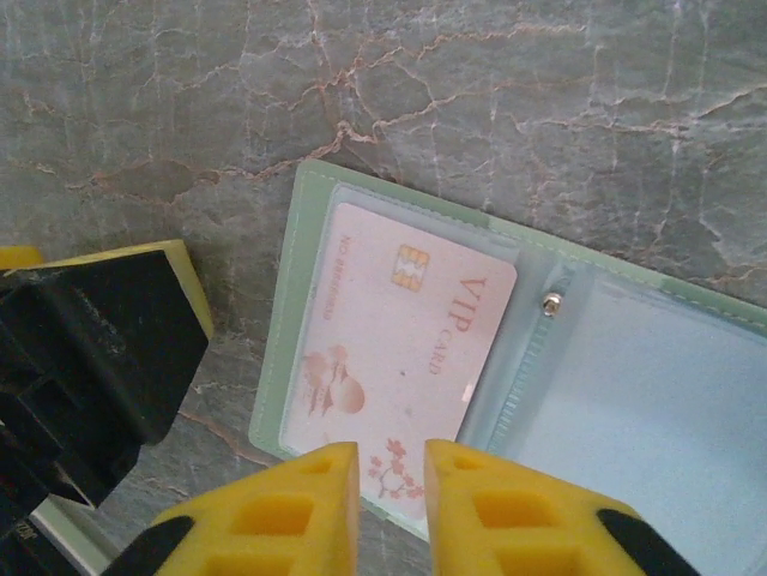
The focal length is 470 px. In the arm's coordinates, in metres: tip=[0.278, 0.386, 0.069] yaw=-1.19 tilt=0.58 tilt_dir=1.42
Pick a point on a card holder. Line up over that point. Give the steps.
Card holder: at (635, 408)
Spot straight below the gripper: (464, 390)
Error right in the picture ≈ 0.041 m
Error up in the picture ≈ 0.001 m
Picture right, in the arm's axes = (cos(yaw), sin(yaw)) = (cos(-1.19), sin(-1.19)) = (0.372, -0.928)
Picture up, in the arm's axes = (-sin(yaw), cos(yaw)) = (0.928, 0.372)
Move = error right · picture right + error up · picture up = 0.041 · (0.372, -0.928) + 0.001 · (0.928, 0.372) = (0.016, -0.038) m
New position = tip + move = (0.278, 0.386) + (0.016, -0.038) = (0.294, 0.348) m
Distance to move = √(0.016² + (-0.038)²) = 0.041 m
Lined up before the move (within 0.02 m)? 0.041 ≥ 0.02, so no
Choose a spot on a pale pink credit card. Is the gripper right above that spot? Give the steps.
Pale pink credit card: at (396, 336)
Spot straight below the gripper: (464, 390)
Error right in the picture ≈ -0.021 m
Error up in the picture ≈ 0.013 m
Picture right, in the arm's axes = (cos(yaw), sin(yaw)) = (cos(-1.19), sin(-1.19)) = (0.372, -0.928)
Picture up, in the arm's axes = (-sin(yaw), cos(yaw)) = (0.928, 0.372)
Move = error right · picture right + error up · picture up = -0.021 · (0.372, -0.928) + 0.013 · (0.928, 0.372) = (0.004, 0.024) m
New position = tip + move = (0.278, 0.386) + (0.004, 0.024) = (0.282, 0.410) m
Distance to move = √(0.004² + 0.024²) = 0.024 m
Lined up (within 0.02 m)? 0.024 ≥ 0.02, so no
